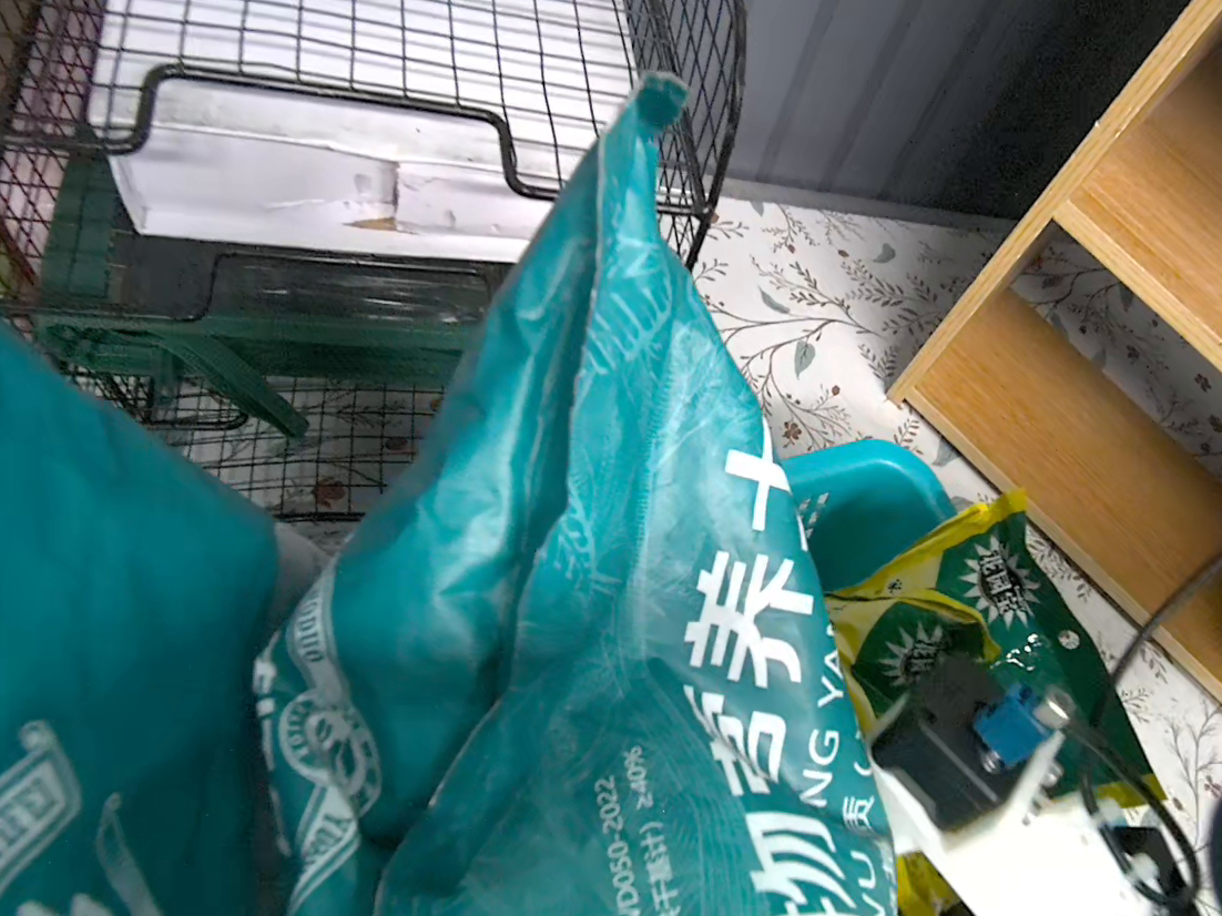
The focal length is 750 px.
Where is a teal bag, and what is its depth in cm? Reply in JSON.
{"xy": [631, 637], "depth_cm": 15.9}
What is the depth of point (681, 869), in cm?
14.1
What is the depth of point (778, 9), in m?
0.49
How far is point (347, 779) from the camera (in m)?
0.13
